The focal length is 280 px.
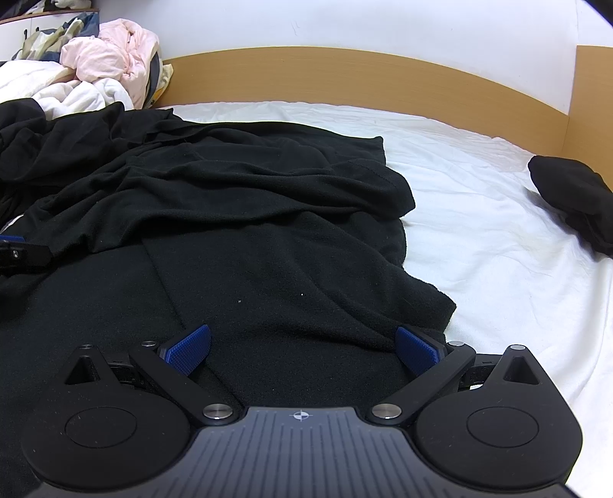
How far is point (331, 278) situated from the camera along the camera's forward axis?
15.3 cm

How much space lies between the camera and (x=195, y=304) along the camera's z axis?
13.5cm

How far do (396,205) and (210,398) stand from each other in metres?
0.199

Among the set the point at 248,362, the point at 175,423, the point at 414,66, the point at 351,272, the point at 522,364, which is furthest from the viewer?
the point at 414,66

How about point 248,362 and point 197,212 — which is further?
point 197,212

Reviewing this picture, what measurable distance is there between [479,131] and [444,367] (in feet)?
2.903

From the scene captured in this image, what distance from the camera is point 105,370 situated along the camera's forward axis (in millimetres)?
62

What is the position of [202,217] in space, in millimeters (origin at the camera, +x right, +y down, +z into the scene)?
(-74, -32, 186)

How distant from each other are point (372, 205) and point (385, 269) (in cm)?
8.1

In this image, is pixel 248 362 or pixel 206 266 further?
pixel 206 266

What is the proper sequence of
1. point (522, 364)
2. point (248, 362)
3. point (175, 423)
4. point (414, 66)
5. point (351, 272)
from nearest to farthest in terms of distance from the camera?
point (175, 423) → point (522, 364) → point (248, 362) → point (351, 272) → point (414, 66)

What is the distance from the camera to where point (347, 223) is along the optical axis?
0.710 feet

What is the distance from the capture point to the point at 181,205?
21.0 centimetres

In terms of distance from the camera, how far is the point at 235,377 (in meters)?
0.106

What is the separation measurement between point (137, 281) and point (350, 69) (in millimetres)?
743

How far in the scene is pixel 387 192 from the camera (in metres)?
0.210

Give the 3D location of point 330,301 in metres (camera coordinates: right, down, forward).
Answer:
(0.012, 0.019, 0.136)

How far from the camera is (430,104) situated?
64.5 centimetres

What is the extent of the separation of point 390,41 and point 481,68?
11.78 inches

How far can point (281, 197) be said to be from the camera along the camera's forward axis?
21.4 centimetres

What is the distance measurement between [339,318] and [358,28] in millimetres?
811

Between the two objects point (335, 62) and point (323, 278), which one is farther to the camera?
point (335, 62)

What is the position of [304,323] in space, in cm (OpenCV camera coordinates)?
(-0.1, 2.8, 12.6)
